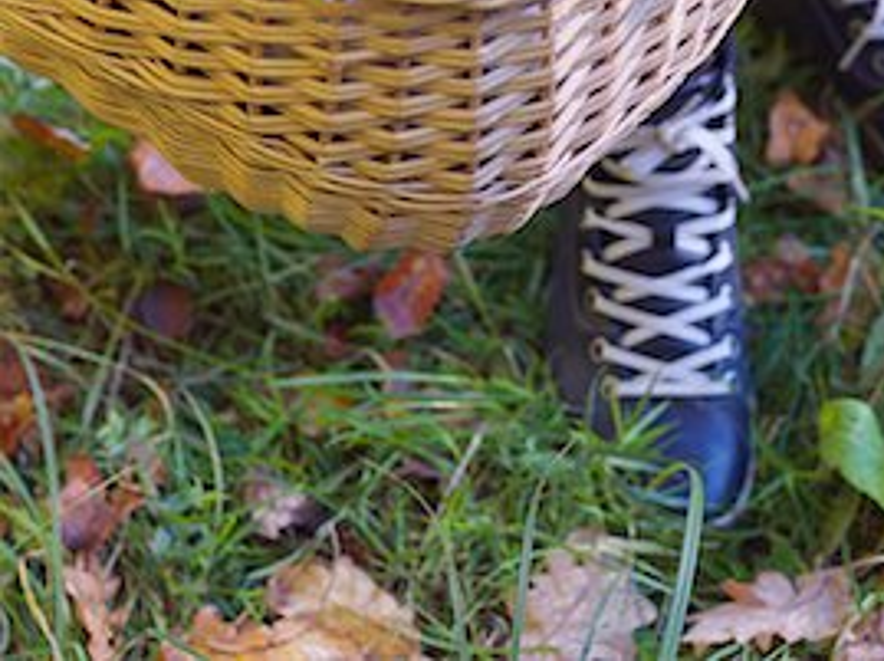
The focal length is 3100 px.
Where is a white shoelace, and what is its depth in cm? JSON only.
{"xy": [691, 241], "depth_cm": 164.8}
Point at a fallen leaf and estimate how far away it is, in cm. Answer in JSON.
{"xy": [777, 610], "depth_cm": 156.0}
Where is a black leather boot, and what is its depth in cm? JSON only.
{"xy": [662, 291], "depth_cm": 165.2}
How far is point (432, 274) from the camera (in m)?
1.699
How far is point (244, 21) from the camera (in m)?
1.285
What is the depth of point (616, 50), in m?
1.337
